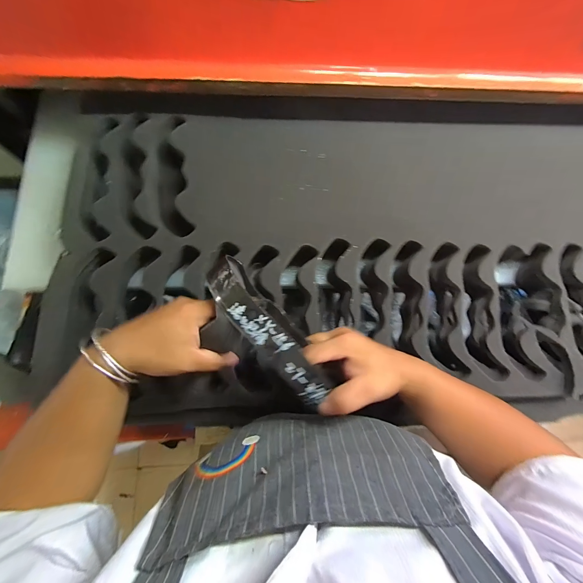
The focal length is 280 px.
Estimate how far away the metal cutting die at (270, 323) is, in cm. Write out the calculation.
Edges: (211, 270), (324, 399)
True size ≈ 18.0 cm
Size in pixels = √((324 − 211)² + (399 − 270)²) = 171 px
Depth = focal length × true size / size in pixels = 280 × 18.0 / 171 = 29.5 cm
